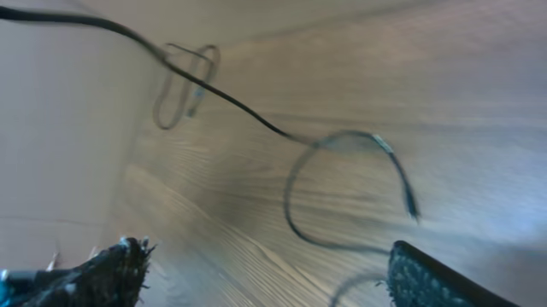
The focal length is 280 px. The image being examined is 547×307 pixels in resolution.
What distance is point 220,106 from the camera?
2.004 feet

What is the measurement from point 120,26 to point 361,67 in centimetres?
74.8

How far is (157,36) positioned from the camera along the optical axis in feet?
2.55

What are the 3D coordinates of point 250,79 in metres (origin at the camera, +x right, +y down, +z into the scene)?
(-0.041, -0.147, 0.559)

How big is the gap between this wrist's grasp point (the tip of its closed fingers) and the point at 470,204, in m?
0.25

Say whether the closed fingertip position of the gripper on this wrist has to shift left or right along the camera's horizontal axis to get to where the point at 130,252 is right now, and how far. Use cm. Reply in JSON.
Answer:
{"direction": "left", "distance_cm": 4.2}

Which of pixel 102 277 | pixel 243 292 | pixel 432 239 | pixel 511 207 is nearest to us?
pixel 102 277

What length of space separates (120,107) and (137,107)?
0.162 ft

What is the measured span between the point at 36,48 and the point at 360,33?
0.82 m

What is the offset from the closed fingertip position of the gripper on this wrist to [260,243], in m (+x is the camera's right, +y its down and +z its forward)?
(-0.016, 0.106, 0.332)

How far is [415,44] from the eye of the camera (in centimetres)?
33.9

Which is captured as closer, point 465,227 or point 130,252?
point 130,252

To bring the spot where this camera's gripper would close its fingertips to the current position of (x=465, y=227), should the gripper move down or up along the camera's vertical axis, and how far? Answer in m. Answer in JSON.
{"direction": "down", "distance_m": 0.036}

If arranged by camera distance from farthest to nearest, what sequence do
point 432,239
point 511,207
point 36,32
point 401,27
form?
point 36,32 > point 401,27 > point 432,239 > point 511,207

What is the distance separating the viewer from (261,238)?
42.9 centimetres

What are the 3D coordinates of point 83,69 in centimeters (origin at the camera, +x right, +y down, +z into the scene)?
(-54.6, -24.1, 79.8)

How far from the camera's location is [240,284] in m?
0.43

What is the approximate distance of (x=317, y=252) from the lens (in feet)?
1.17

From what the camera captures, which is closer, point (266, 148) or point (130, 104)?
point (266, 148)

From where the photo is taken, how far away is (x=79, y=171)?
84.2 centimetres

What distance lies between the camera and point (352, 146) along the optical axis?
1.188 feet

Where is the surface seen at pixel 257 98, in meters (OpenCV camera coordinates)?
(-0.025, -0.102, 0.528)

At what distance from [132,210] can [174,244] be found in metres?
0.28

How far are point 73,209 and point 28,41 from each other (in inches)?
19.10

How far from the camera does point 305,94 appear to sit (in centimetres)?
44.5

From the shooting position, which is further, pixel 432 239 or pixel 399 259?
pixel 432 239

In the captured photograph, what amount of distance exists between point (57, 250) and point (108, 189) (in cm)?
22.4
